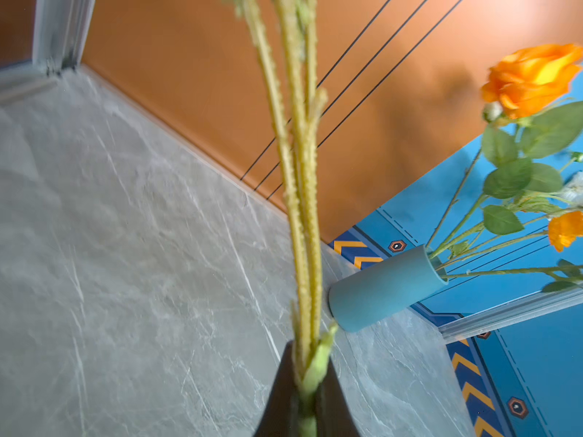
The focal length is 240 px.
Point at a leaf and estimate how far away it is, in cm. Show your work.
Pixel: (554, 129)
Endpoints: (549, 110), (566, 147)
Apparent size = sqrt((566 - 549)^2 + (147 - 110)^2) = 41 px
Physical size: about 4.1 cm
Depth = focal length * physical size / apparent size = 240 * 4.1 / 41 = 24.0 cm
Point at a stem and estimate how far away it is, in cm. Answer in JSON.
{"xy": [473, 166], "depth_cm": 48.8}
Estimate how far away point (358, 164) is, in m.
0.509
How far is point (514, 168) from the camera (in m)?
0.274
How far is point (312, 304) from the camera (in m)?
0.075
